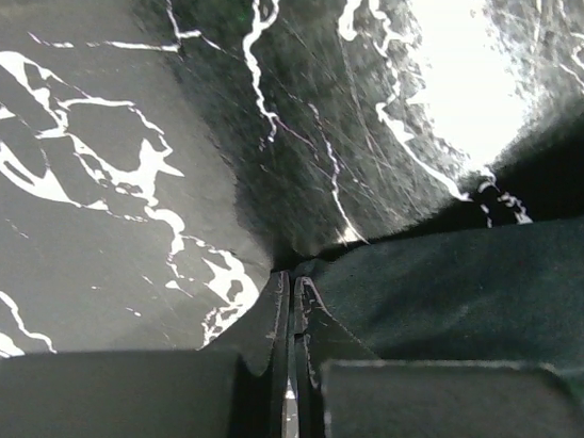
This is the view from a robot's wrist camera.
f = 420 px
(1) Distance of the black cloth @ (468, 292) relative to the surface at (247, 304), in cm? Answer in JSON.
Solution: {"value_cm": 7.9}
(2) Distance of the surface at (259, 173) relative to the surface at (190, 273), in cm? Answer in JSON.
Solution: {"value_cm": 4.8}
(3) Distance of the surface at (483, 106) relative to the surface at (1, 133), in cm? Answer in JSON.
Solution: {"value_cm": 14.2}
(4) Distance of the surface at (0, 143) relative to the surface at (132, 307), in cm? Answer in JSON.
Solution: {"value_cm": 7.2}
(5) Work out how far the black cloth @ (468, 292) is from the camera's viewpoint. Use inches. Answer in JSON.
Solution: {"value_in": 5.3}
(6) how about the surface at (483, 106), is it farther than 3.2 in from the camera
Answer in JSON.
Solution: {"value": true}
